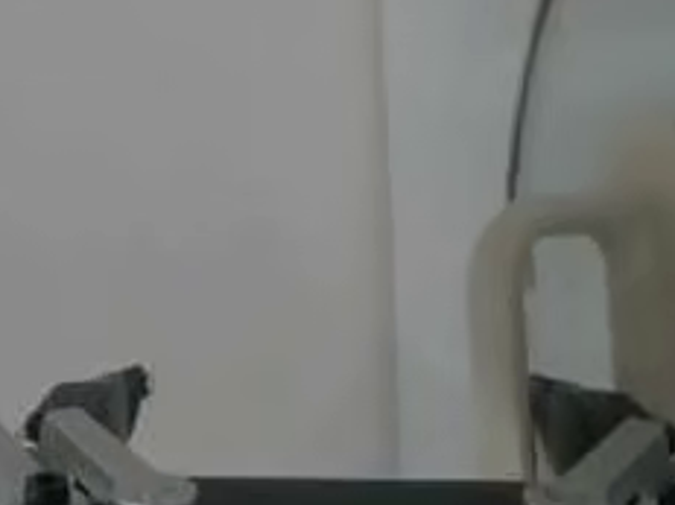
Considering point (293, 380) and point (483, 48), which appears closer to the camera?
point (483, 48)

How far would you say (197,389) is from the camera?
0.524m

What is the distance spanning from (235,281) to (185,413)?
76 mm

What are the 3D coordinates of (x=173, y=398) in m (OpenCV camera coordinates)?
(-0.088, 0.077, 0.522)

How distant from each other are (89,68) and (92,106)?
2.0 centimetres

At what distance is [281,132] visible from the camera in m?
0.506

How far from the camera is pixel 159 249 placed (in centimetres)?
50.7

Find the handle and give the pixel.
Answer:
(588, 290)

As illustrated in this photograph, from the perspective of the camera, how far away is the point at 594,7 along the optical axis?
27.4 cm

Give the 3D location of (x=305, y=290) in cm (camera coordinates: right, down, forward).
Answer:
(-1.8, 1.9, 52.3)

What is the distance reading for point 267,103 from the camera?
502 millimetres

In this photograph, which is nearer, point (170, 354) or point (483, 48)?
point (483, 48)

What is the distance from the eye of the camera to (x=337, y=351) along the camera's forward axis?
532mm

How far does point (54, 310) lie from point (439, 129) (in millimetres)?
226

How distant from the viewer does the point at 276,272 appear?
519 millimetres

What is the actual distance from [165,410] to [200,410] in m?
0.019

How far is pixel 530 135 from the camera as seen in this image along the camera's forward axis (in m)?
0.323

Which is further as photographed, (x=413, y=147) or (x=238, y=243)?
(x=238, y=243)
